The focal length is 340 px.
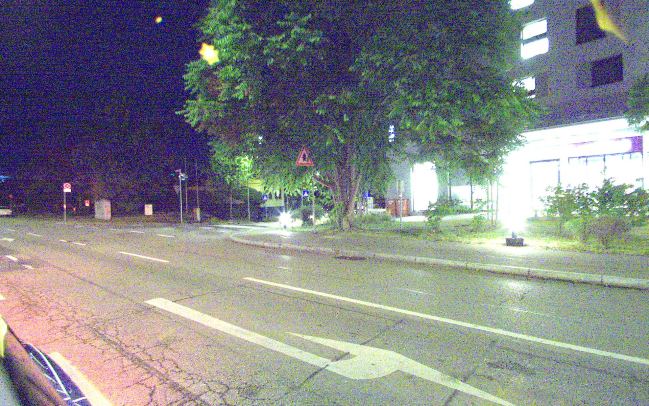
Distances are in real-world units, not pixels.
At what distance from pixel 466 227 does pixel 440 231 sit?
265 centimetres

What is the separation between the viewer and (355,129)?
977cm

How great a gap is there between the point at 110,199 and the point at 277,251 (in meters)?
25.6

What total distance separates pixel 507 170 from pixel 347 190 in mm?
5634

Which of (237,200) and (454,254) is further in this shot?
(237,200)

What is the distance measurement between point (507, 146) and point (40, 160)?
54.4 m

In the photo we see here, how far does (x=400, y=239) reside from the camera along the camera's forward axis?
409 inches

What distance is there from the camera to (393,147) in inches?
423

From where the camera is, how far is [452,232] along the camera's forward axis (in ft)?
37.1

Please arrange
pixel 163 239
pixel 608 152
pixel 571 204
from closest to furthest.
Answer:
pixel 571 204, pixel 163 239, pixel 608 152

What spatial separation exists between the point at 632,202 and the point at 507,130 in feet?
12.5

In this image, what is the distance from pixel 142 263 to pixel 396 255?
20.3 feet

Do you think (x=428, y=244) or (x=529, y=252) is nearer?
(x=529, y=252)

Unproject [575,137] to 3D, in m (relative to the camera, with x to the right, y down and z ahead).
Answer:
(13.04, -3.19, 17.19)

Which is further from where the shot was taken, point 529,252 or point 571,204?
point 571,204

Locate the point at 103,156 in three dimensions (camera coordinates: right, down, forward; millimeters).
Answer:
(-18167, -3698, 28369)

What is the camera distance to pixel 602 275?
560cm

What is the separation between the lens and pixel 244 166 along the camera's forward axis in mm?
33056

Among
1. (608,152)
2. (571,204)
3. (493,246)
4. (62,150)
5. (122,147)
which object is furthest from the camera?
(62,150)

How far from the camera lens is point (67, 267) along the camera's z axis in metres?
7.87

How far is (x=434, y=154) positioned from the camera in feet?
42.5

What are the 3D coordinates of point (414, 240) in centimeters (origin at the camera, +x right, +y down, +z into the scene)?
(282, 111, 999)

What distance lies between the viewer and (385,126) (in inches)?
406
